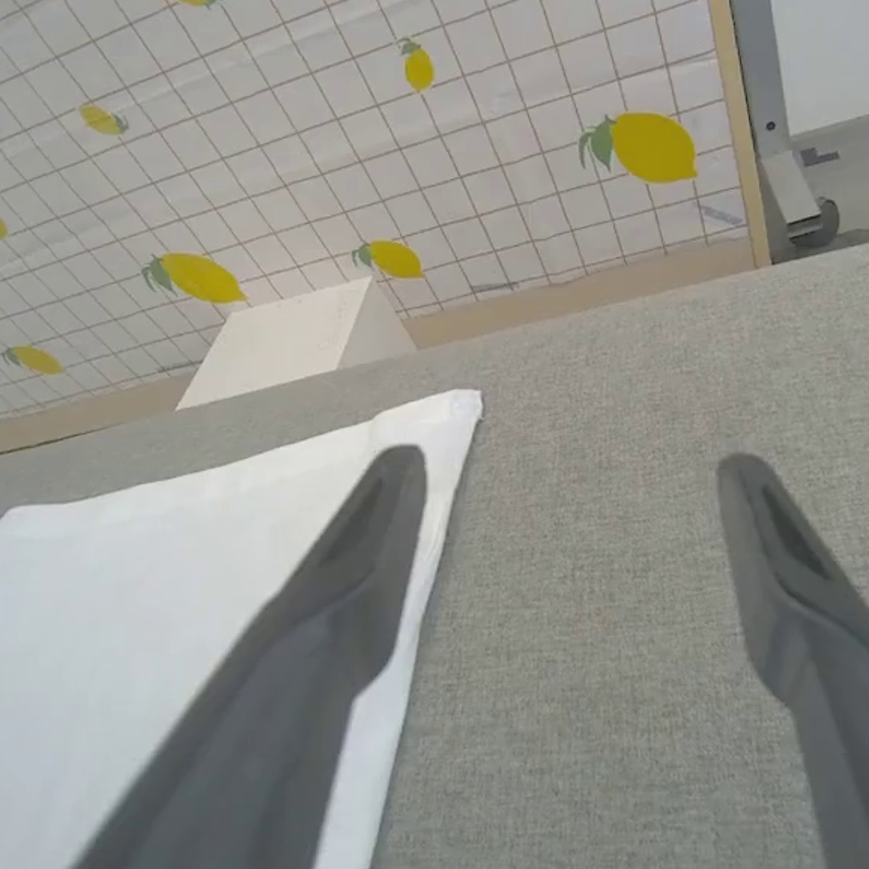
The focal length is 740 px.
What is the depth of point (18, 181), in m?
0.84
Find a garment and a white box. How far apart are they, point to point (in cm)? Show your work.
Garment: at (33, 675), depth ≈ 29.0 cm
White box: at (290, 336), depth ≈ 87.1 cm
Difference in the image plane ≈ 20.8 cm
Depth difference = 87.1 - 29.0 = 58.1 cm
Distance = √(difference in the image plane² + depth difference²) = √(20.8² + 58.1²) = 61.7 cm
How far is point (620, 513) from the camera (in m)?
0.25
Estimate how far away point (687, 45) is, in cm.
68.3
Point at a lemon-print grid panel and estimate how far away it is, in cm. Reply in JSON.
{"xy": [259, 118], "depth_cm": 76.7}
